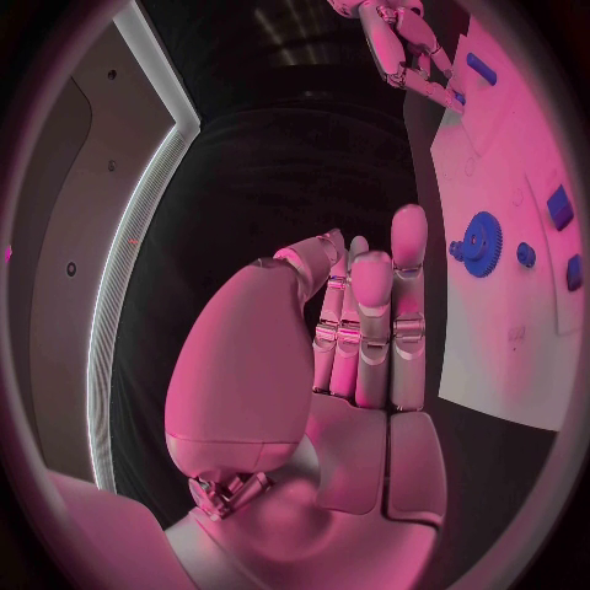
Estimate how far from the lens the spot at pixel x=258, y=127 is.
872 mm.
Does the camera see the spot at pixel x=214, y=170 at a greater distance than the spot at pixel x=344, y=229? True or false?
True.
Checking: how far is the spot at pixel x=258, y=127 from the spot at pixel x=214, y=170?
371 mm.
For this image, determine the depth of the spot at pixel x=274, y=170.
756 mm.
